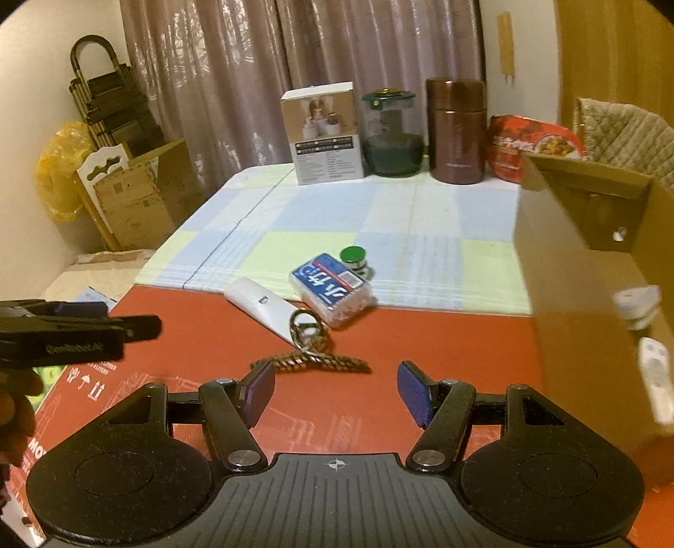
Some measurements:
<question>What is the direct line distance between the white remote control at pixel (x=263, y=306) and point (x=187, y=89)?</question>
<answer>approximately 66.4 in</answer>
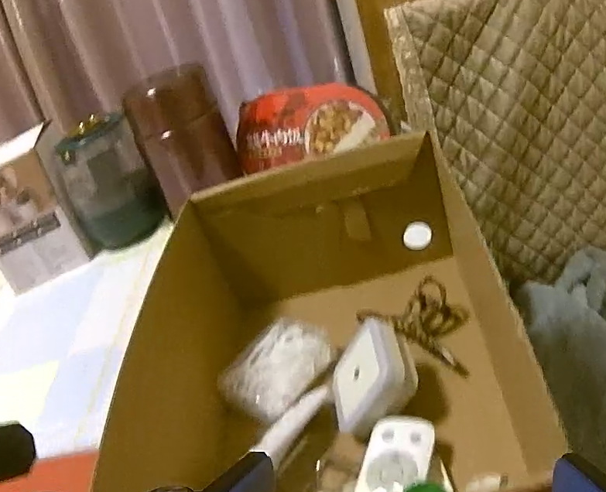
<question>What is the direct line distance between point (x=50, y=383) and the square white night light at pixel (x=373, y=370)?</question>
<answer>approximately 15.1 in</answer>
